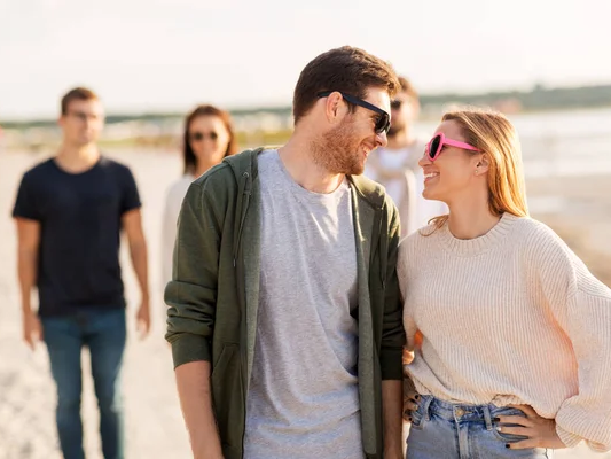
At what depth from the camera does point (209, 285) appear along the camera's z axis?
2386mm

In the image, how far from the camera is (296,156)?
8.21 ft

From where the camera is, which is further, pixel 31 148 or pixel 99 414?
pixel 31 148

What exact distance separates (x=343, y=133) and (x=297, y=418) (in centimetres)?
91

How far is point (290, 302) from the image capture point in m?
2.39

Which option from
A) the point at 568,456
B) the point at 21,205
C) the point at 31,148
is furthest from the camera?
the point at 31,148

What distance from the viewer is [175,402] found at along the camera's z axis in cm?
608

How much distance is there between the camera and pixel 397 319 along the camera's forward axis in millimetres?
2650

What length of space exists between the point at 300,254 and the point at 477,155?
68cm

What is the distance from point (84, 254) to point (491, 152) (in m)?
2.53

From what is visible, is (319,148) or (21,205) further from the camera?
(21,205)

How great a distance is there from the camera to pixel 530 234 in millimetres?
2376

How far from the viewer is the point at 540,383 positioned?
236 centimetres

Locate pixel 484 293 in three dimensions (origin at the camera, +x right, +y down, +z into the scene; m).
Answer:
(0.57, 0.20, 2.41)

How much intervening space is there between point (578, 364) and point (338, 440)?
0.77 meters

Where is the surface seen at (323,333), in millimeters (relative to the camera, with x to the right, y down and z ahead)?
(58, 327, 2406)

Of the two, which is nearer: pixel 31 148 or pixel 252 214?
pixel 252 214

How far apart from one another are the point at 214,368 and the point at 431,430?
72 cm

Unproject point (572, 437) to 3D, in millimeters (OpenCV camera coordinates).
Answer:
(813, 633, 2310)

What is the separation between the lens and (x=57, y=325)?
4.13 metres

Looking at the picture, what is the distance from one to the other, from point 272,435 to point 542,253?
101 centimetres

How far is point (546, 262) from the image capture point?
2.31 meters

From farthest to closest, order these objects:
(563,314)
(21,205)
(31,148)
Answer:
(31,148) > (21,205) > (563,314)
